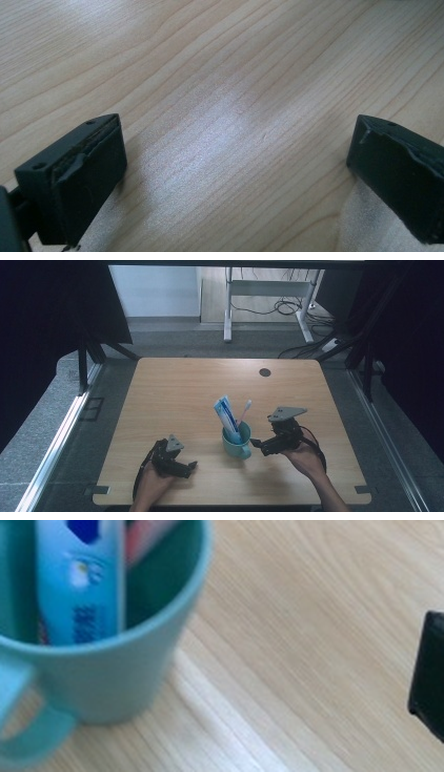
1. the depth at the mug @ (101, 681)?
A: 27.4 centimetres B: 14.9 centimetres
B: 14.9 centimetres
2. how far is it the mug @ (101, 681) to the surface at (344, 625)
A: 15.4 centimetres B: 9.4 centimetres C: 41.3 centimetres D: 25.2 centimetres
A: 15.4 centimetres
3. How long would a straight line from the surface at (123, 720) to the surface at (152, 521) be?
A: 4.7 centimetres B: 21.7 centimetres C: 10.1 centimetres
C: 10.1 centimetres
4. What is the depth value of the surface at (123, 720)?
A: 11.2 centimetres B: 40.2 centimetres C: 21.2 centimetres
C: 21.2 centimetres
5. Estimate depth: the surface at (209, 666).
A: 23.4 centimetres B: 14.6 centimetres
A: 23.4 centimetres
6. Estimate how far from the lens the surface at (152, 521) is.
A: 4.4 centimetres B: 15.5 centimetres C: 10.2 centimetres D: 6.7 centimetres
B: 15.5 centimetres
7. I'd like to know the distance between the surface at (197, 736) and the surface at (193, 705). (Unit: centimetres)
1.5 centimetres
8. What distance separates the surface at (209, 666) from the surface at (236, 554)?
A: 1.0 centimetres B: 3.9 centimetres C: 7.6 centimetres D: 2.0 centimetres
C: 7.6 centimetres
